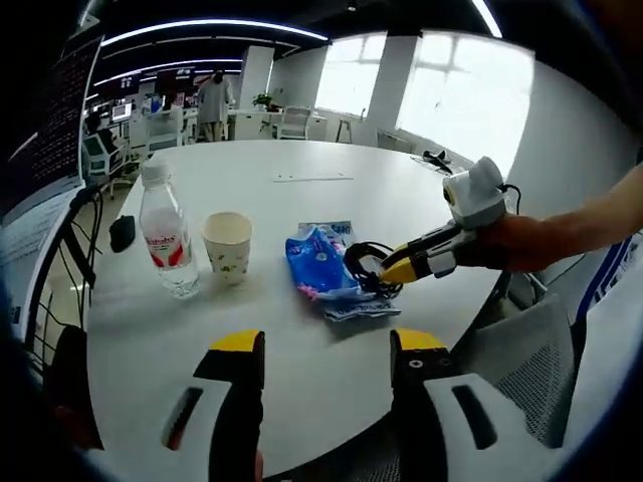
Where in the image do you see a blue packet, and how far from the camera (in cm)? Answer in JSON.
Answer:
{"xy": [319, 263], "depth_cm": 30.6}

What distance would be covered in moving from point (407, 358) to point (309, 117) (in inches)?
142.62

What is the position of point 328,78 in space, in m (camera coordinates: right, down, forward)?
(-0.001, -3.565, 3.716)

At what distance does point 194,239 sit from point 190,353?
0.21 meters

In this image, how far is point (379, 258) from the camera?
372 millimetres

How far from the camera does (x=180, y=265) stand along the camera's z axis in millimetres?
196

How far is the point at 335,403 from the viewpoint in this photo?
17.3 centimetres

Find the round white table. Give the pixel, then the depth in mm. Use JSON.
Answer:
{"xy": [301, 191], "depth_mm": 557}

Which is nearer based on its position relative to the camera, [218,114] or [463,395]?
[463,395]

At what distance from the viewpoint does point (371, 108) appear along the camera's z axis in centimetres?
300.9

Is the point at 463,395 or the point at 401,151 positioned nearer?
the point at 463,395

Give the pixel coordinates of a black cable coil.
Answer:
[370, 269]

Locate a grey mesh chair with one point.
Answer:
[522, 341]

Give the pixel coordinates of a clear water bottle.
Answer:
[166, 236]

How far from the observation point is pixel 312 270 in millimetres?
297

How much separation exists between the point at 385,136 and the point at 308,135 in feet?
4.70

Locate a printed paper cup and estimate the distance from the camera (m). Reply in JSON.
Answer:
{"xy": [227, 246], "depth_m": 0.221}

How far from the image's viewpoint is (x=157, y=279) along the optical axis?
0.24 meters

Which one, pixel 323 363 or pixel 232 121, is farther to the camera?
pixel 232 121

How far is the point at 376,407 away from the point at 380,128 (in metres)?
3.52

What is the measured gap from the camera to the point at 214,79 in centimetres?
178.7

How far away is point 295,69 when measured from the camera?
4.48m

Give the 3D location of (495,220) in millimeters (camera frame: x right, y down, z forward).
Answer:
(196, -22, 190)
